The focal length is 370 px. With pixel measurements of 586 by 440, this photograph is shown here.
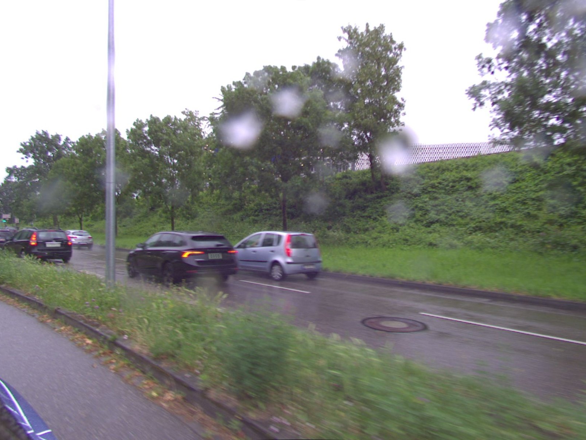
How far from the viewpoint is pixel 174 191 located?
95.9ft

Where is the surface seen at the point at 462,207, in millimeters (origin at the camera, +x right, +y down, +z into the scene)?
(9494, -679, 20208)

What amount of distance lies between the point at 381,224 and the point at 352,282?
36.7ft

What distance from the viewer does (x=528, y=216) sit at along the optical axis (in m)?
17.1

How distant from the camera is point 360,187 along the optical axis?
95.8ft

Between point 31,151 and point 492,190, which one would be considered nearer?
point 492,190

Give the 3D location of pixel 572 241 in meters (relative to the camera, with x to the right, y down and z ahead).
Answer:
(10.59, 0.78, 13.54)

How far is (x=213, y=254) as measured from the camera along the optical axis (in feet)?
27.5

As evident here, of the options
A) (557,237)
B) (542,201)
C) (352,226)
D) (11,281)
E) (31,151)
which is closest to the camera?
(11,281)

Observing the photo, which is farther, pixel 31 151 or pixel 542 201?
pixel 31 151

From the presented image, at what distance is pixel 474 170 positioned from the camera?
76.7ft

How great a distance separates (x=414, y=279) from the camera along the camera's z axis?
34.4 ft

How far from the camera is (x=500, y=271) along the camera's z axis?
11.0 m

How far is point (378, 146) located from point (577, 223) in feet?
35.1

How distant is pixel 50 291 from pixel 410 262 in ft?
34.2

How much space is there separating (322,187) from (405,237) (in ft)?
16.1

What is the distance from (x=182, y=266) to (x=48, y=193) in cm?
5350

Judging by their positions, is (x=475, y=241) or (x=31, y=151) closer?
(x=475, y=241)

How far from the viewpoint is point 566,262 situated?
1207 centimetres

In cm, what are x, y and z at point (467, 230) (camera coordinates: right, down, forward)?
(877, 52, 1812)

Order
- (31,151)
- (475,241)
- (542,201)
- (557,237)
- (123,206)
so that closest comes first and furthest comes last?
(557,237) → (475,241) → (542,201) → (123,206) → (31,151)

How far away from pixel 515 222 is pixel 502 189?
12.0 feet

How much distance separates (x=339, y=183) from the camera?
32.4 m
